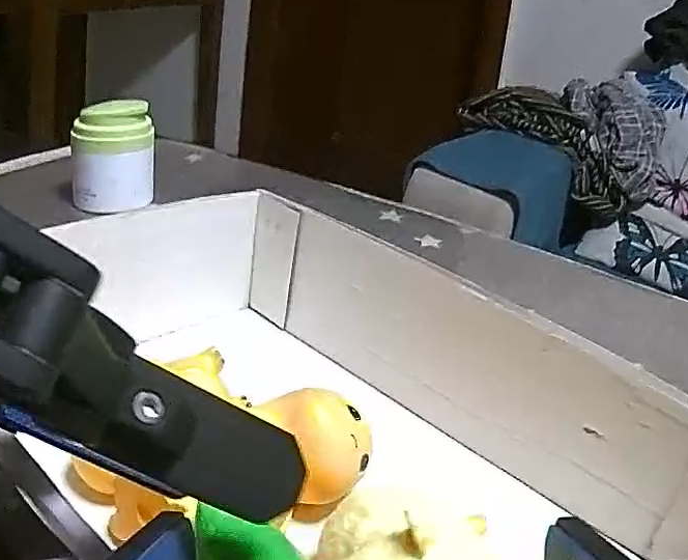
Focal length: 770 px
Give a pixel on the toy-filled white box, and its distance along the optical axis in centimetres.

column 534, row 392, 29.2 cm

